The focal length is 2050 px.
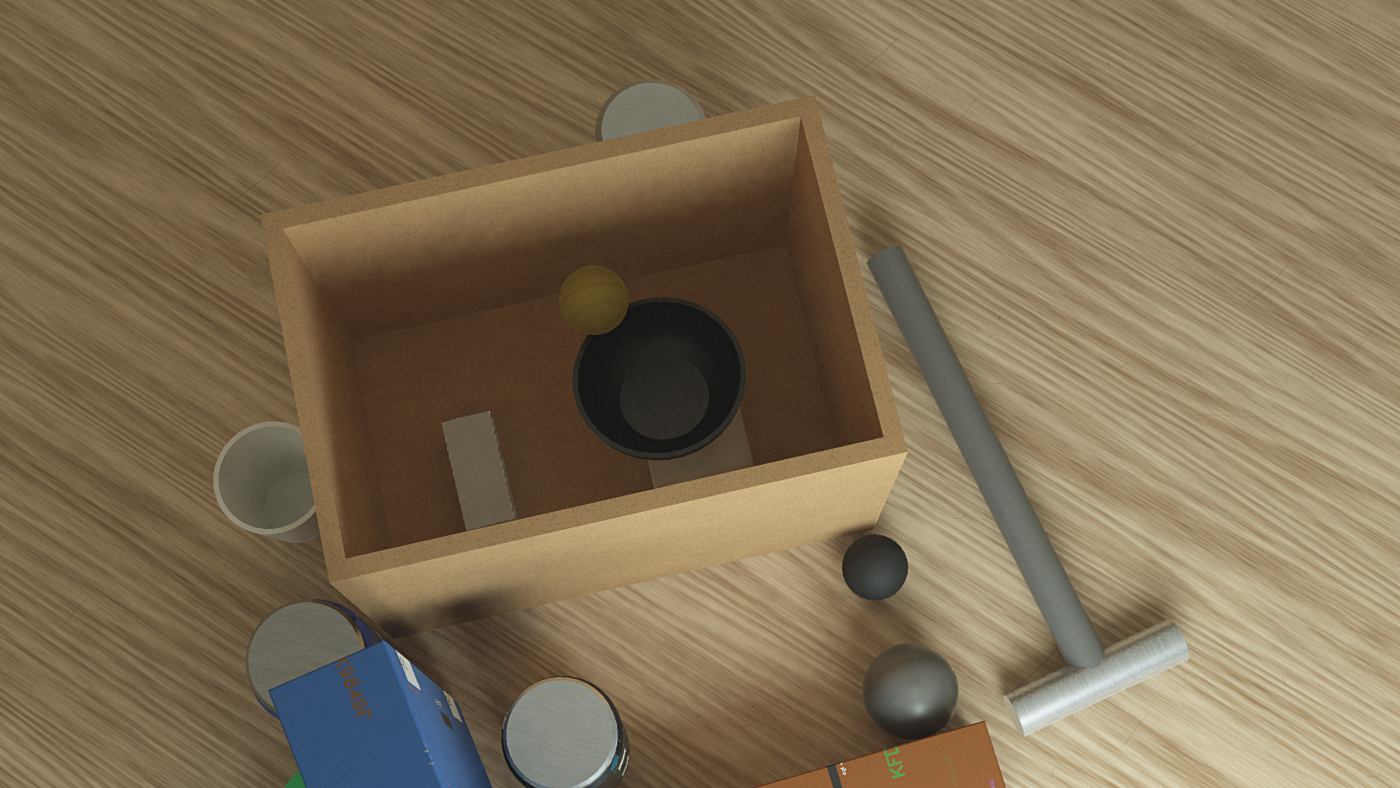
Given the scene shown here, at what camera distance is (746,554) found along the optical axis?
4.076ft

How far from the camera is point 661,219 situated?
1.201 meters

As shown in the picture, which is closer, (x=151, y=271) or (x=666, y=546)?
(x=666, y=546)

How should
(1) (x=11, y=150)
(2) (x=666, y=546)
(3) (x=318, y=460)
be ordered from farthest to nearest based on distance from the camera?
(1) (x=11, y=150) > (2) (x=666, y=546) > (3) (x=318, y=460)

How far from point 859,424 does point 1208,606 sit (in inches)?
10.77

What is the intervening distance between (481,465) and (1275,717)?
0.500 meters

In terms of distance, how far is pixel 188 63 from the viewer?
4.383 ft

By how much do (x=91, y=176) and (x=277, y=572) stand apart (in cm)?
28.9

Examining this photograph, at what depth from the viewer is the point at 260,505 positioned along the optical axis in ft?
4.106

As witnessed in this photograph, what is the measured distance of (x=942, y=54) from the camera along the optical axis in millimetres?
1337

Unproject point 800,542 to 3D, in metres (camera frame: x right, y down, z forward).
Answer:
(0.061, 0.090, 1.245)

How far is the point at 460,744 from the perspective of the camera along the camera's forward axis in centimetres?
112.5

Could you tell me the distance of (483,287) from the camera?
1.247 m

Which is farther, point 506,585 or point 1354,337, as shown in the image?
point 1354,337

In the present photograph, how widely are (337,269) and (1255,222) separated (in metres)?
0.580

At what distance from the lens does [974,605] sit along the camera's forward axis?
1.249 m

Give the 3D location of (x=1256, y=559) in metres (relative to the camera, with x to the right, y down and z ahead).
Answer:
(0.341, 0.101, 1.255)
